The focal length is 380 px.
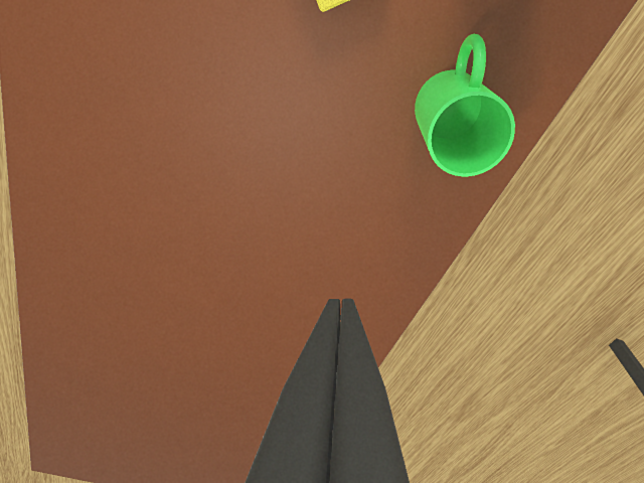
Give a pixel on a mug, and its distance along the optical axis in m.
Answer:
(466, 121), 0.399 m

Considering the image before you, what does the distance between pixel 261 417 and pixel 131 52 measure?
2.061ft

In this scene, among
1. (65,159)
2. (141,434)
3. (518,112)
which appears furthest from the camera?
(141,434)

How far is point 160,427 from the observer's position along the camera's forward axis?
78.5cm

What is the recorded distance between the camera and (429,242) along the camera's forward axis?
49.2 centimetres

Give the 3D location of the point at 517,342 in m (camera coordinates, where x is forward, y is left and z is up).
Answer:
(1.780, -0.969, -0.498)

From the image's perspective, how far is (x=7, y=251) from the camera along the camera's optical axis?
1761mm

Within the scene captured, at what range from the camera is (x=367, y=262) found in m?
0.519

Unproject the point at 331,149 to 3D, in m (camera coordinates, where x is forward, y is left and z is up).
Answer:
(0.438, -0.013, 0.106)

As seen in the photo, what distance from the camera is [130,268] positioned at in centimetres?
56.6

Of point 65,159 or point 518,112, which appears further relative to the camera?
point 65,159

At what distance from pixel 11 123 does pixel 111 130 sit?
0.110 metres

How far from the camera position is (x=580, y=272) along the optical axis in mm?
1523

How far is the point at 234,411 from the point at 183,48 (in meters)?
0.615

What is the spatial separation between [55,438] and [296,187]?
78.1 centimetres

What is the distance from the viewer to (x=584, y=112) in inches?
46.62

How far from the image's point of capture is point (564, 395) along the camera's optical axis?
6.447 ft

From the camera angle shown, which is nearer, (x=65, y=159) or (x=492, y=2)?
(x=492, y=2)
